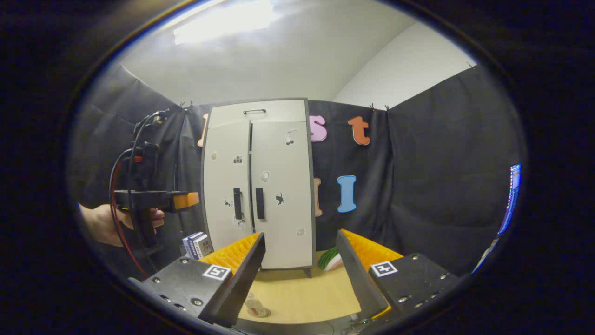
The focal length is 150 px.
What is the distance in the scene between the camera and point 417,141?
85.9cm

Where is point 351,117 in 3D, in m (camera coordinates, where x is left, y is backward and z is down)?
(-0.446, -1.120, -0.509)

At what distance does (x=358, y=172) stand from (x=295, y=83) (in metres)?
2.092

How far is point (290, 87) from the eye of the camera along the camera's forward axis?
7.382 feet

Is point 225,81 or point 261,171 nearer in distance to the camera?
point 261,171

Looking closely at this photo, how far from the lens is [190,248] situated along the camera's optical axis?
55.4 cm

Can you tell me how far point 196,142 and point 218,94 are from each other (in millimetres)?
1990

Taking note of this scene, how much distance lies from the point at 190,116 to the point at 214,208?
0.891 m

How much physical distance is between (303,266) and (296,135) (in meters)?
0.720

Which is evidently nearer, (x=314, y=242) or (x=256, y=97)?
(x=314, y=242)

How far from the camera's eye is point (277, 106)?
0.683m

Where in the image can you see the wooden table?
(302,293)

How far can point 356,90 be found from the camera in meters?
1.818

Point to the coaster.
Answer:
[260,313]

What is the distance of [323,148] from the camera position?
1060 millimetres

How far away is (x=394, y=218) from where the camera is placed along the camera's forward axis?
1.027 metres

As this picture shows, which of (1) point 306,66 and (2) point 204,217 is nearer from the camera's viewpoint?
(2) point 204,217

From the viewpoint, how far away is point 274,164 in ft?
2.096

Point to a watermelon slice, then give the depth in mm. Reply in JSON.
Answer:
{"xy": [329, 258], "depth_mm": 723}

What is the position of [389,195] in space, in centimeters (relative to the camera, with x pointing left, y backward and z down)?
(-78.5, -109.4, 23.9)
